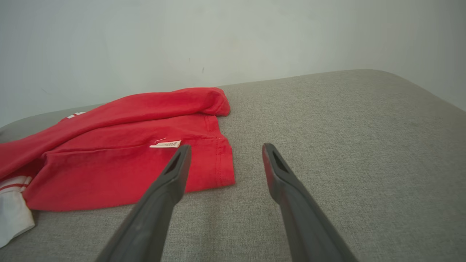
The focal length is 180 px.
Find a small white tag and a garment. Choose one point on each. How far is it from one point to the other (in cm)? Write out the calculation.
Small white tag: at (164, 145), depth ≈ 19.0 cm
Garment: at (89, 164), depth ≈ 18.4 cm
Gap in the image plane ≈ 8.0 cm
Depth gap = 19.0 − 18.4 = 0.6 cm
Total distance = √(gap in the image plane² + depth gap²) = √(8.0² + 0.6²) = 8.0 cm
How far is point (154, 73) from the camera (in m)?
0.538
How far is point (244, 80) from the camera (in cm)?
54.6
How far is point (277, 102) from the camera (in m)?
0.288
